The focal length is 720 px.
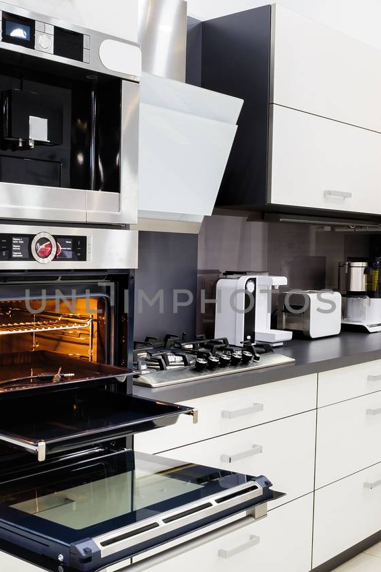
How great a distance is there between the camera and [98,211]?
64.2 inches

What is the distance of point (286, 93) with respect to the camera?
2.63 metres

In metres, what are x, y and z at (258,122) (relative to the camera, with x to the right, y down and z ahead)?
(0.25, -0.59, 2.61)

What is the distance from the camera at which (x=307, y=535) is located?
8.16 feet

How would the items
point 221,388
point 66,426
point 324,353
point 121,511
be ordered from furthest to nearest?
point 324,353 > point 221,388 > point 66,426 > point 121,511

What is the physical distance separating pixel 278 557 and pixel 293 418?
0.46 meters

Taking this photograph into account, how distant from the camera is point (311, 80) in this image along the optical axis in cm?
274

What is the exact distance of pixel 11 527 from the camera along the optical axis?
1162 millimetres

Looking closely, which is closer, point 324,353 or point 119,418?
point 119,418

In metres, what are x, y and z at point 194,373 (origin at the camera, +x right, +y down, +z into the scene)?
(0.01, 0.26, 2.09)

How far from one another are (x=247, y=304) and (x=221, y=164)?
0.52 m

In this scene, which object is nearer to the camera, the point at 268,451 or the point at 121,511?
the point at 121,511

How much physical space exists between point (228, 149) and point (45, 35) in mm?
1043

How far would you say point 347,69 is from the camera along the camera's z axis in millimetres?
2917

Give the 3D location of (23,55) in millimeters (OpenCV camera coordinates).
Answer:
(-342, -473, 1472)

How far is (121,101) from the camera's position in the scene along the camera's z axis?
1.66 meters

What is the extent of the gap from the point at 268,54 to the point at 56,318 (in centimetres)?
135

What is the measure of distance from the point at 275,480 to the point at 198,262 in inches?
35.3

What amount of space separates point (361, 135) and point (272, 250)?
2.02 feet

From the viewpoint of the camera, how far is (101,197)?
5.37 feet

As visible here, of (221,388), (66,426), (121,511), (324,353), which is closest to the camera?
(121,511)

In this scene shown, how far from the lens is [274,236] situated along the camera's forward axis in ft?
10.6

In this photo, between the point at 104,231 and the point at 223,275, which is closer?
the point at 104,231
